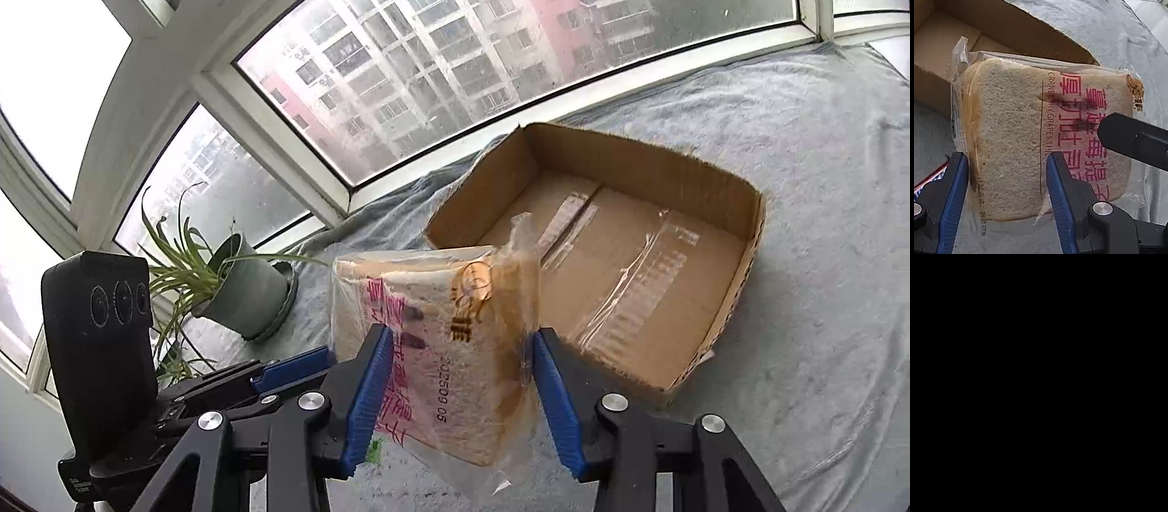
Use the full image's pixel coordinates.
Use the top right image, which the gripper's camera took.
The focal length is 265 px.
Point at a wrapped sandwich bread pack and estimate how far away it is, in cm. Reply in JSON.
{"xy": [1048, 132], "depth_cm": 12.4}
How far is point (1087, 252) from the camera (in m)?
0.062
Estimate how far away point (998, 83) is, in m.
0.120
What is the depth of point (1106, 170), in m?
0.135
